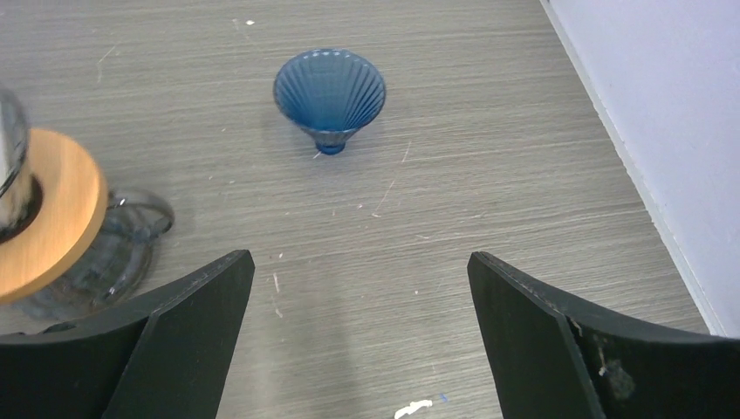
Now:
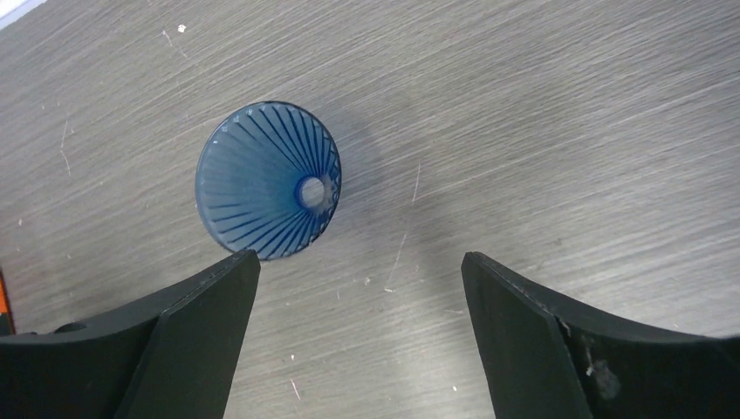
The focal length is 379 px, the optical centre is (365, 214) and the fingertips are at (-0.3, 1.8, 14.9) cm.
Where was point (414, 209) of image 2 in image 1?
[402, 167]
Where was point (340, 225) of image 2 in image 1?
[346, 166]
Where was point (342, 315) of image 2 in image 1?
[333, 228]
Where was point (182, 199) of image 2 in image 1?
[212, 123]
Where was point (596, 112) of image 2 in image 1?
[518, 139]
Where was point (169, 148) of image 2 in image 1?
[212, 87]
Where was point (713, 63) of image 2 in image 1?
[574, 131]
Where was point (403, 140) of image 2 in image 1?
[401, 126]
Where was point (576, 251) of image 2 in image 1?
[505, 211]
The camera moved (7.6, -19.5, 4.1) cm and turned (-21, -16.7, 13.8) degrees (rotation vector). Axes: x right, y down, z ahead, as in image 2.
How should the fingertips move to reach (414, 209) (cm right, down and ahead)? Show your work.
In image 1: (402, 167)
Lens distortion: small
Without the rotation = (402, 167) rotated by (21, 16.7, -13.8) degrees = (499, -23)
Disparity in y = -23 - 209 = -232 px
Pixels from centre = -23 - 214 = -237 px
Depth = (focal length * move down - pixels from centre * move ahead) / disparity = (379 * (-19.5) - (-237) * 4.1) / (-232) = (-7390.5 - (-971.7)) / (-232) = -6418.8 / (-232) = 27.7 cm
Right of the camera = (x - centre x) * depth / focal length = (414 - 365) * 27.7 / 379 = 3.6 cm
Down from the camera = (y - centre y) * depth / focal length = (209 - 214) * 27.7 / 379 = -0.4 cm
From the fingertips = (right, down, depth) - fingertips = (3.6, -0.4, 27.7) - (-0.3, 1.8, 14.9) = (3.9, -2.2, 12.8) cm
Between the fingers? no
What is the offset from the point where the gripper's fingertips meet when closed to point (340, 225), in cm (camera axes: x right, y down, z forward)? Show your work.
In image 1: (346, 166)
Lens distortion: small
Without the rotation = (346, 166) rotated by (21, 16.7, -13.8) degrees = (432, 0)
Disparity in y = 0 - 225 = -225 px
Pixels from centre = 0 - 214 = -214 px
Depth = (focal length * move down - pixels from centre * move ahead) / disparity = (379 * (-19.5) - (-214) * 4.1) / (-225) = (-7390.5 - (-877.4)) / (-225) = -6513.1 / (-225) = 28.9 cm
Right of the camera = (x - centre x) * depth / focal length = (340 - 365) * 28.9 / 379 = -1.9 cm
Down from the camera = (y - centre y) * depth / focal length = (225 - 214) * 28.9 / 379 = 0.8 cm
From the fingertips = (right, down, depth) - fingertips = (-1.9, 0.8, 28.9) - (-0.3, 1.8, 14.9) = (-1.6, -1.0, 14.0) cm
Between the fingers? no
